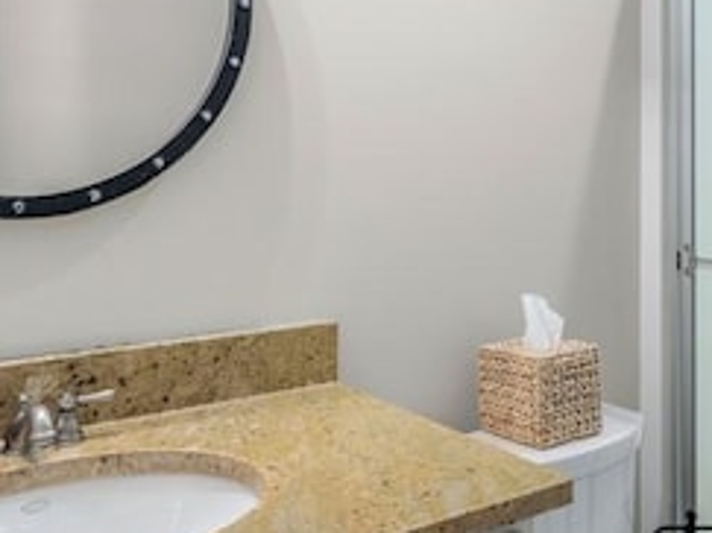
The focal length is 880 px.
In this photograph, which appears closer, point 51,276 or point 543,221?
point 51,276

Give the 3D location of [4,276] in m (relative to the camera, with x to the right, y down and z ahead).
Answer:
(-0.46, 0.01, 1.23)

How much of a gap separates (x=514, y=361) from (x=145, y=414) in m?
0.59

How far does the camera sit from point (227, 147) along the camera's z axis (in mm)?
1355

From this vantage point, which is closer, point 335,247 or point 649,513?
point 335,247

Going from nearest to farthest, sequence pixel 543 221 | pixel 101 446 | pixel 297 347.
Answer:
pixel 101 446
pixel 297 347
pixel 543 221

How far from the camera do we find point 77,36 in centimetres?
123

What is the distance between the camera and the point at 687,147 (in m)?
1.79

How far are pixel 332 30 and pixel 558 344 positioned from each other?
656 mm

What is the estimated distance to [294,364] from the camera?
1410mm

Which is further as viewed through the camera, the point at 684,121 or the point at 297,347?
the point at 684,121

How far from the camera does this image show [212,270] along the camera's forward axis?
1.36m

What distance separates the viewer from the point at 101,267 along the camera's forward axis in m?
1.28

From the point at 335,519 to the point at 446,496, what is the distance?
0.12m

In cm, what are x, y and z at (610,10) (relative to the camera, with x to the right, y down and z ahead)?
(52, -53, 173)

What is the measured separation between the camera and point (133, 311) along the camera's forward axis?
131 cm

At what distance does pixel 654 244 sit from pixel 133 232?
1080 millimetres

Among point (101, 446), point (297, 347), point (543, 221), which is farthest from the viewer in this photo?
point (543, 221)

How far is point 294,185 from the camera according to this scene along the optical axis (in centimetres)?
142

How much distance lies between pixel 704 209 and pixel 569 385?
58cm

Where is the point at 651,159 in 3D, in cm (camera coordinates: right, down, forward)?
(62, -23, 179)

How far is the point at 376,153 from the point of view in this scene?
1.48 m

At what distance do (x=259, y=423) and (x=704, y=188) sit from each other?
3.52 ft
